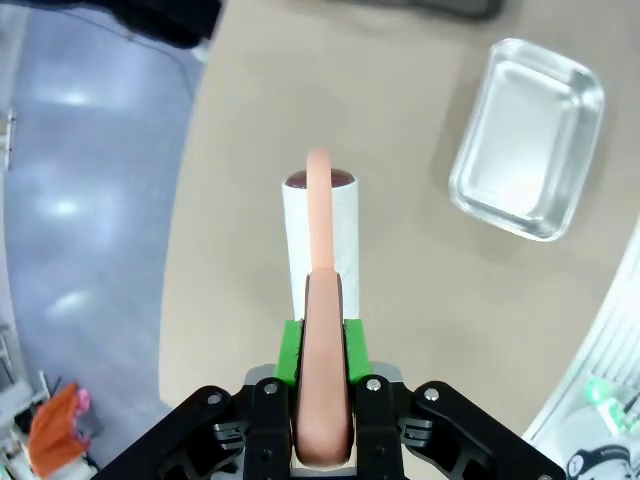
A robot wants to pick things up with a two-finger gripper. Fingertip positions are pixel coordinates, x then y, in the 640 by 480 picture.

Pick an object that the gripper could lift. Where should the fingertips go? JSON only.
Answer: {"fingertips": [[560, 149], [596, 160]]}

